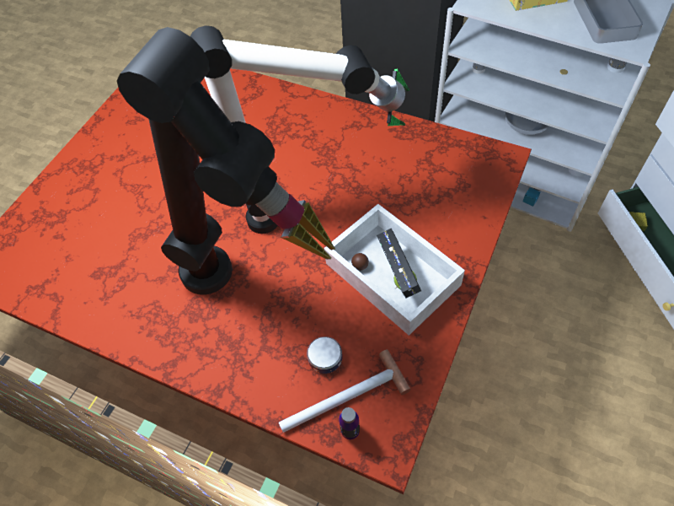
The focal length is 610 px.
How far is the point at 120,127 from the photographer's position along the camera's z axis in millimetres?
1951

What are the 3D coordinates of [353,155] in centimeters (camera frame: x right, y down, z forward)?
(5.0, -29.5, 183.5)

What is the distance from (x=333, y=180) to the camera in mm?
1787

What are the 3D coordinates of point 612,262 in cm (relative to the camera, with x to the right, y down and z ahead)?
(103.9, 3.7, 228.7)

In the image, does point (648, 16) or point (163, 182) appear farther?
point (648, 16)

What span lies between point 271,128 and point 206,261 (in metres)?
0.579

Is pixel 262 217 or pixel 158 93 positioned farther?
pixel 262 217

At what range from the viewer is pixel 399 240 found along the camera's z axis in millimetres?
1646

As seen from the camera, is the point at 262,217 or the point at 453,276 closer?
the point at 453,276

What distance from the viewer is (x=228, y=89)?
4.203 ft

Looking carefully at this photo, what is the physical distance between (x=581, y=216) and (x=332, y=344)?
4.638ft

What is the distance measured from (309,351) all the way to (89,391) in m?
1.063

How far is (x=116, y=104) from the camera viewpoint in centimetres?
201.2

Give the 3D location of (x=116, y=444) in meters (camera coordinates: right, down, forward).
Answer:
(-0.427, 0.372, 1.175)

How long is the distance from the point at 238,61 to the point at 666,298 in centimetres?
155.8

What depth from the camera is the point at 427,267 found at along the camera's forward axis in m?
1.604

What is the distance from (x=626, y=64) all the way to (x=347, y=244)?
108.6 centimetres

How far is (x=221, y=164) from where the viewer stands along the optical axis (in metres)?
1.042

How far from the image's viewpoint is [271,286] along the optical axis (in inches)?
63.03

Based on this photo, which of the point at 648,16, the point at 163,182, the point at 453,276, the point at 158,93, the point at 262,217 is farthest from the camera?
the point at 648,16

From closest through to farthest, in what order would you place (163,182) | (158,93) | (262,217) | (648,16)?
1. (158,93)
2. (163,182)
3. (262,217)
4. (648,16)

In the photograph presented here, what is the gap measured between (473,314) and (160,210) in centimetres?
115.5

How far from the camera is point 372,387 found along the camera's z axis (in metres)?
1.418
